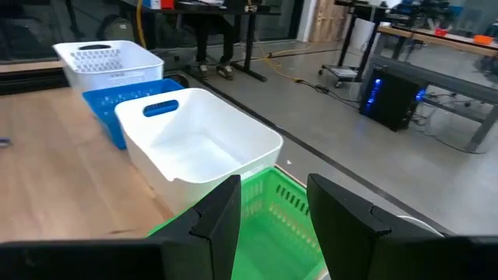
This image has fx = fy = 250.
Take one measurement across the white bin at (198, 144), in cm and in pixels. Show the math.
True span ≈ 15.7 cm
Edge pixels: (136, 165), (240, 112)
Apparent span = √((240 - 136)² + (165 - 112)²) = 117 px
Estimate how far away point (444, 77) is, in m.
2.214
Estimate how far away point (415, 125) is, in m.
2.639
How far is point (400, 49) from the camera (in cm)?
291.8
